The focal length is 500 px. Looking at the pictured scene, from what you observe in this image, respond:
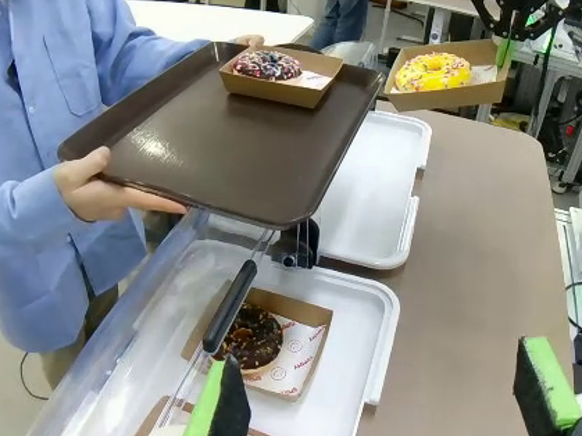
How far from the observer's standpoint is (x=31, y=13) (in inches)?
20.06

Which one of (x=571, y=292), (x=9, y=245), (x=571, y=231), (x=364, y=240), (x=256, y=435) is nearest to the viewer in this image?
(x=9, y=245)

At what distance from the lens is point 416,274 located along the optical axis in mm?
697

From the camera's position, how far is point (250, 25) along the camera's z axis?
147.4cm

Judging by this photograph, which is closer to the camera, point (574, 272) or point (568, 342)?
point (568, 342)

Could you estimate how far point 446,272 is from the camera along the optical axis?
0.700m

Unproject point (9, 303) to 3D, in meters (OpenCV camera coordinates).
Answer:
(-0.397, 0.119, 0.624)

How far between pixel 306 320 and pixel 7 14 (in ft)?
1.673

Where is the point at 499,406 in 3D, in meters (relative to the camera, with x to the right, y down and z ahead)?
(0.243, 0.225, 0.533)

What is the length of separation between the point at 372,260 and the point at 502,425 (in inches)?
10.96

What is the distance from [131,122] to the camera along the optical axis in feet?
1.826

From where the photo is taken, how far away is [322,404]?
0.523m

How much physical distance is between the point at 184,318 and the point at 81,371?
5.60 inches

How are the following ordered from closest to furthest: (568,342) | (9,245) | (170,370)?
(9,245) < (170,370) < (568,342)

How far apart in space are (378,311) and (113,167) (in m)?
0.362

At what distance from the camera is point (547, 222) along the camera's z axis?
80.1 cm

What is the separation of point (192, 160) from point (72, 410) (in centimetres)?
29.5

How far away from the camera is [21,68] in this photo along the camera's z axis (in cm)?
50.3

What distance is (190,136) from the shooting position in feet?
1.806

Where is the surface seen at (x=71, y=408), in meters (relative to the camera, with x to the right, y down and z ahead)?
(-0.235, 0.200, 0.472)

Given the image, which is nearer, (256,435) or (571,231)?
(256,435)

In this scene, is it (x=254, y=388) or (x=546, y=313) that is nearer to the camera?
(x=254, y=388)

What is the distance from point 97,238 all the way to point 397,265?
431 mm
